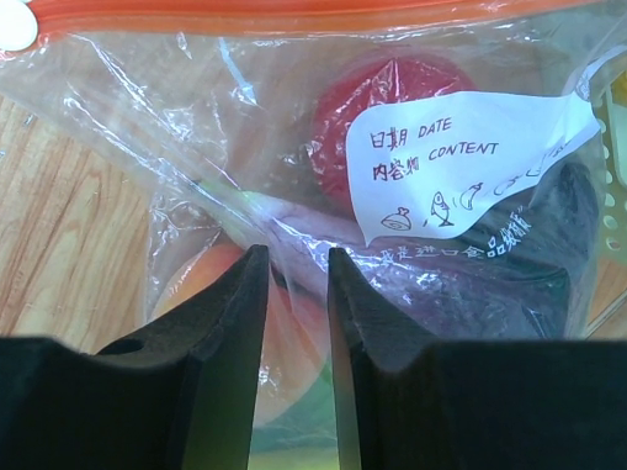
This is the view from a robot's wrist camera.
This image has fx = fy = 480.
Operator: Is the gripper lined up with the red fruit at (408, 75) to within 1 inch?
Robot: no
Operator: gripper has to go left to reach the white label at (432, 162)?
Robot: no
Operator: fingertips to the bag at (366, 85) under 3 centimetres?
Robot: no
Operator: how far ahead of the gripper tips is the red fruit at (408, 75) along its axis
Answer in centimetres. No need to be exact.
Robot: 4 centimetres from the fingertips.
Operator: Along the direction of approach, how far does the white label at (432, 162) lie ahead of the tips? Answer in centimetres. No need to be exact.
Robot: It's 3 centimetres.
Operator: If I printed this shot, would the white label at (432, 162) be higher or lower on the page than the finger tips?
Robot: The white label at (432, 162) is higher in the shot.
